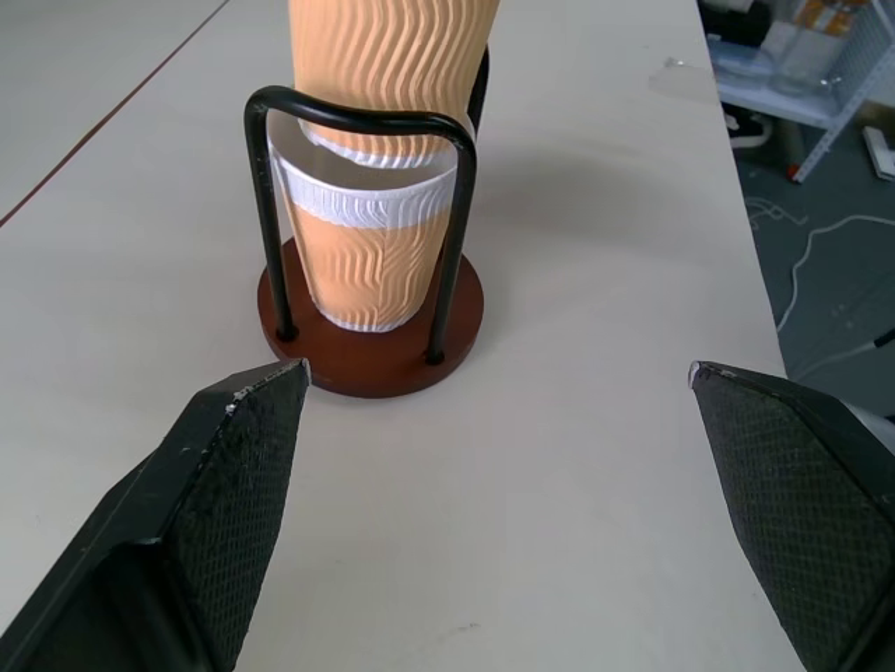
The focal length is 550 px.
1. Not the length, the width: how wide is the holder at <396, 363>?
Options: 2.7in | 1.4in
2.7in
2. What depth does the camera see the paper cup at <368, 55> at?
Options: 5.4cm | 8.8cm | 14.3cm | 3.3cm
14.3cm
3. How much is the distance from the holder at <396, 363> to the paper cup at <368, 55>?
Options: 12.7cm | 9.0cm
12.7cm
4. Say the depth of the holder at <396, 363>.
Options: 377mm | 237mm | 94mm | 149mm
237mm
